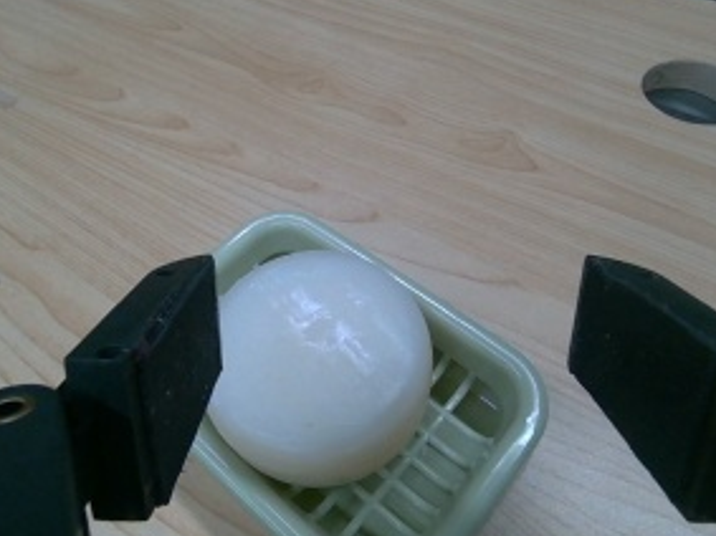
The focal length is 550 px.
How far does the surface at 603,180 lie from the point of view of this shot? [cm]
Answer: About 24.5 cm
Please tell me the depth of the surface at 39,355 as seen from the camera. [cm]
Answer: About 21.0 cm
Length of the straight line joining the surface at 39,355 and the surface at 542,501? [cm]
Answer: About 19.0 cm
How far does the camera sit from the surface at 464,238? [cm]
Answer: About 23.1 cm
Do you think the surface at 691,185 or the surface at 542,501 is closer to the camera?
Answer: The surface at 542,501
